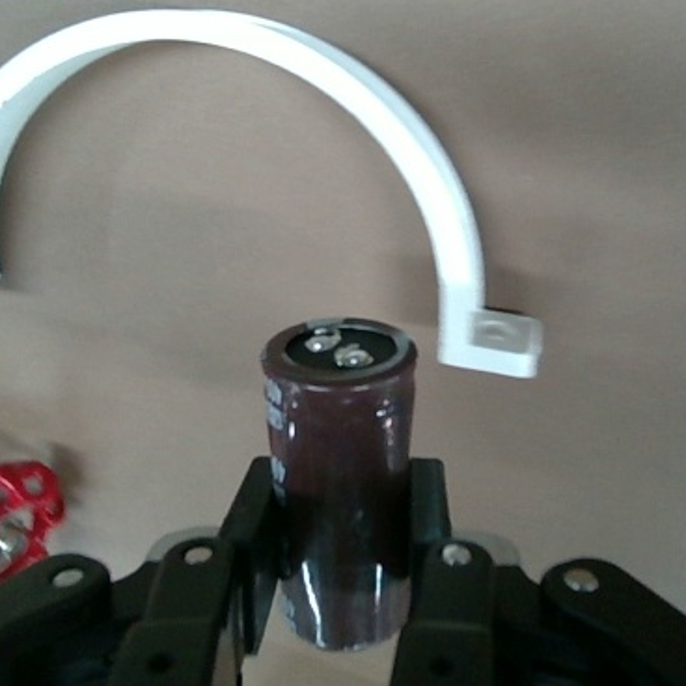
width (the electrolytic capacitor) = 27 mm.
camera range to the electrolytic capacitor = 135 mm.
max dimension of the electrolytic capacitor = 66 mm.
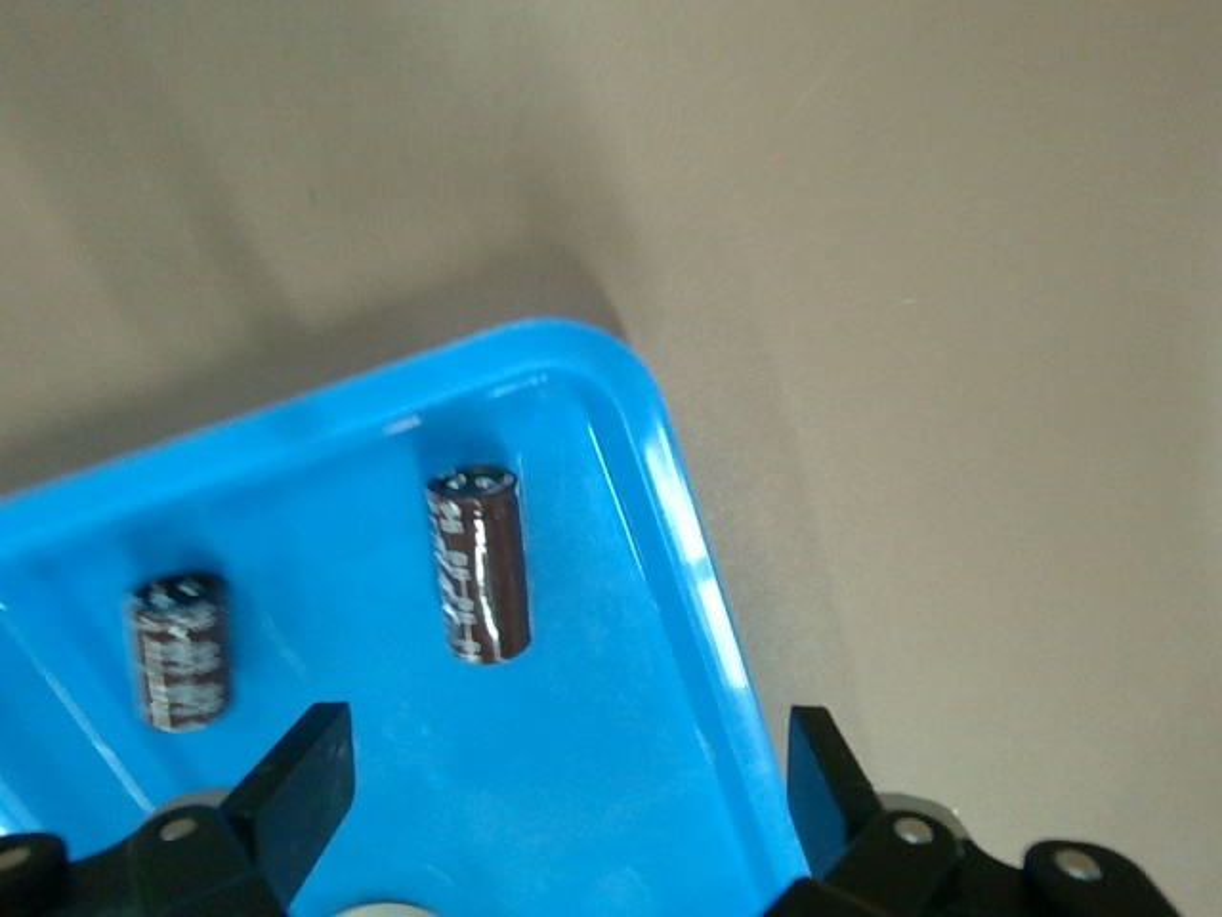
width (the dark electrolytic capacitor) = 27 mm.
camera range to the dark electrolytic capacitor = 234 mm.
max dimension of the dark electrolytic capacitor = 67 mm.
